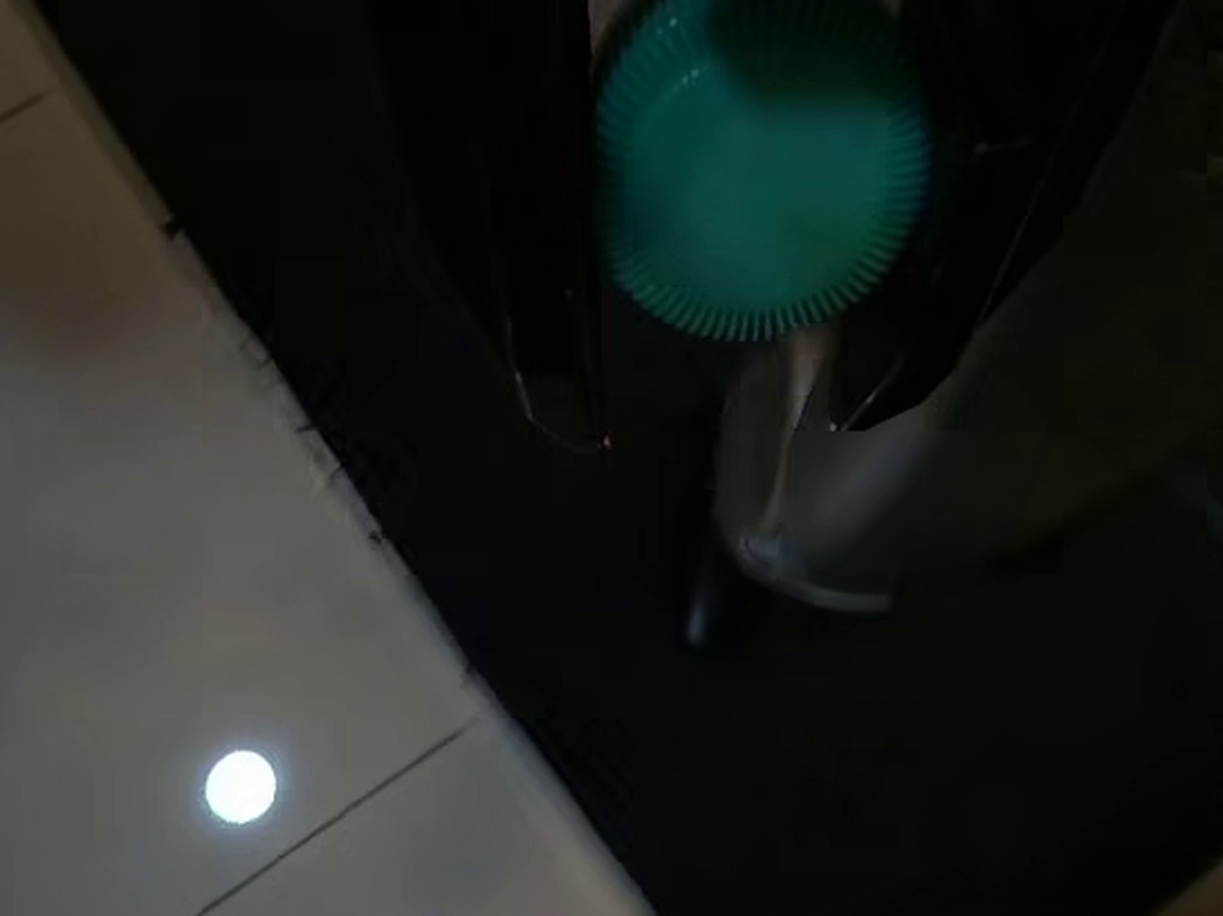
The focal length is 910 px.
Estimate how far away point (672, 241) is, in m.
0.083
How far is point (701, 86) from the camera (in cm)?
7.5
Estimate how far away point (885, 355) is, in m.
0.089
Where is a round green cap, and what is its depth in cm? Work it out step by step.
Pixel: (764, 191)
Endpoints: (593, 170), (932, 170)
Size in pixels = 932 − 593 = 339 px
True size ≈ 2.9 cm
Depth = focal length × true size / size in pixels = 910 × 2.9 / 339 = 7.8 cm
